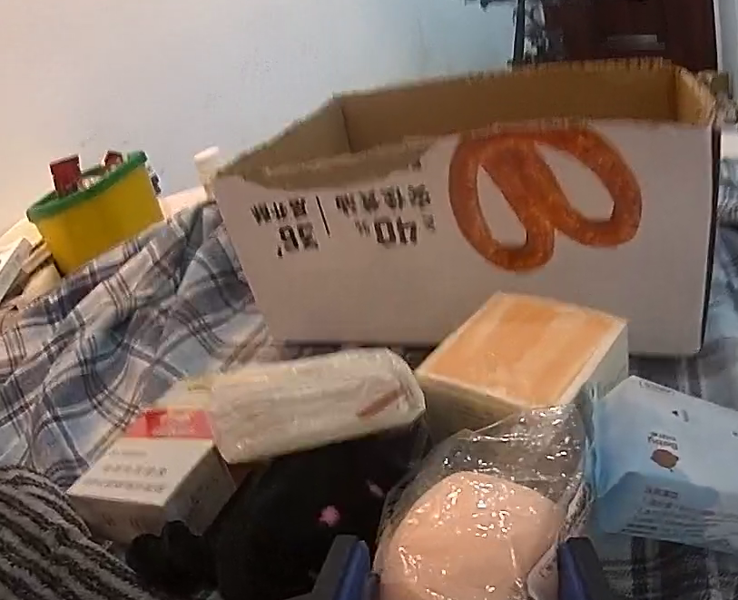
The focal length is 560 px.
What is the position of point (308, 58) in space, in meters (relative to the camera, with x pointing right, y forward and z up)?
(-0.171, 1.339, 0.623)

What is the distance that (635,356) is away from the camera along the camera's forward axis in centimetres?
20.2

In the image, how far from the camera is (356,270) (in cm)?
24.1

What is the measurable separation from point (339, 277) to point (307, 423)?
0.113 metres

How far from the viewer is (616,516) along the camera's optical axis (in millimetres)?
107

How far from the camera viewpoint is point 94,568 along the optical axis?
14.9 cm

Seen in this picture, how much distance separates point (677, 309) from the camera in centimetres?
18.2

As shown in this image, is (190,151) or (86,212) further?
(190,151)

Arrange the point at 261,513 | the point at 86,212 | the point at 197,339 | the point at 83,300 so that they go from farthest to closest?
the point at 86,212, the point at 83,300, the point at 197,339, the point at 261,513

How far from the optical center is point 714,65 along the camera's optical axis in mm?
3085

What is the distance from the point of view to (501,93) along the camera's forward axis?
0.292 meters

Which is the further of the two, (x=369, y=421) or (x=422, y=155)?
(x=422, y=155)

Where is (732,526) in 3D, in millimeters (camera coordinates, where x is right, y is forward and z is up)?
(82, 99, -49)

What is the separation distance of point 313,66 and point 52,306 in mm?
1150

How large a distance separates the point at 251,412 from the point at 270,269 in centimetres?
12.7

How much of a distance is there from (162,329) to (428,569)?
0.864 feet

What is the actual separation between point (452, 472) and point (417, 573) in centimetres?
2.8

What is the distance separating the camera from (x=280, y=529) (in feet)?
0.432

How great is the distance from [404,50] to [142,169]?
1.480 meters

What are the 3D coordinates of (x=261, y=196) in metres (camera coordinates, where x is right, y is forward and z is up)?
(-0.047, 0.241, 0.046)

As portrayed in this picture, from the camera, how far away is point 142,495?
166mm

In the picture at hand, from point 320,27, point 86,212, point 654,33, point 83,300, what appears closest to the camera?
point 83,300

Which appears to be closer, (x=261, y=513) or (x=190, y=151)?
(x=261, y=513)
